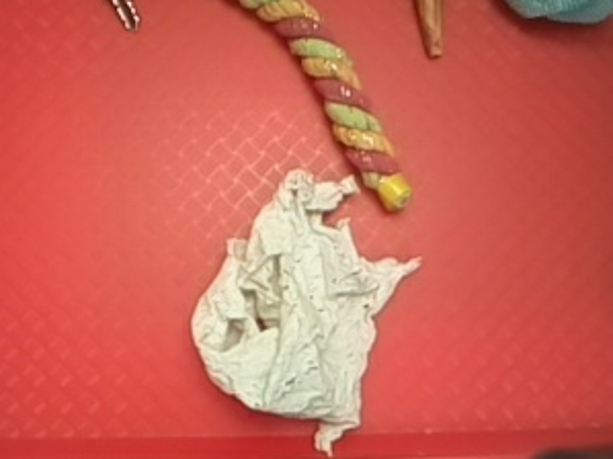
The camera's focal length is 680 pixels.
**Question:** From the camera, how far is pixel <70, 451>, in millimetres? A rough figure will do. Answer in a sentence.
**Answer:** It's about 258mm away.

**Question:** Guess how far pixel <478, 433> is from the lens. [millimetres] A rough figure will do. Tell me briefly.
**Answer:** Close to 280mm.

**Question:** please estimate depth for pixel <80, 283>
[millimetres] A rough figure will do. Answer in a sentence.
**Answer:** It's roughly 279mm from the lens.

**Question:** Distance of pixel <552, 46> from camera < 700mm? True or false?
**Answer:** True.

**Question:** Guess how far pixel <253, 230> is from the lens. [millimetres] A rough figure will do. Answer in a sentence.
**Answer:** It's about 272mm away.

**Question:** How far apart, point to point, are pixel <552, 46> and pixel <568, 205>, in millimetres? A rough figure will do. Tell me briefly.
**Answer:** 73mm

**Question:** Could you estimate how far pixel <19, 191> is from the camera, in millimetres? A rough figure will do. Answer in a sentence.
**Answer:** That's 285mm.

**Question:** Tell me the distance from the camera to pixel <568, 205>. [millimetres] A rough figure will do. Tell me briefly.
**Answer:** Around 302mm.

